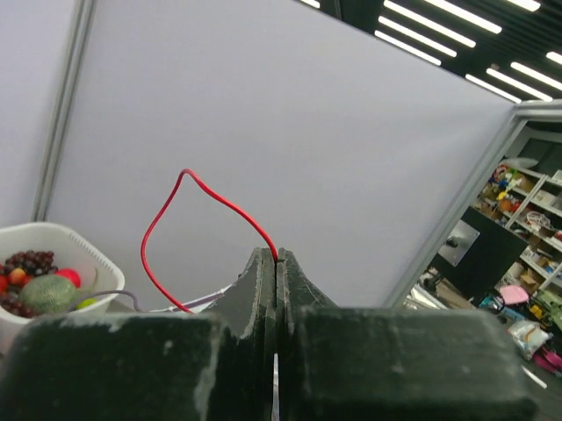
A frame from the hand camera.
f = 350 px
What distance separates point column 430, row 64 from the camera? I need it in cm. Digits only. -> 74.8
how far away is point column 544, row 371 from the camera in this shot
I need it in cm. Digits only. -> 383.0
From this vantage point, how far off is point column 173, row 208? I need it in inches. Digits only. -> 37.6
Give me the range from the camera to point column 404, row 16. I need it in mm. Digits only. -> 3530
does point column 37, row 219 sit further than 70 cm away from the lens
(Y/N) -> Y
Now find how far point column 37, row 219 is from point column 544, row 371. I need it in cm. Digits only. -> 495.6
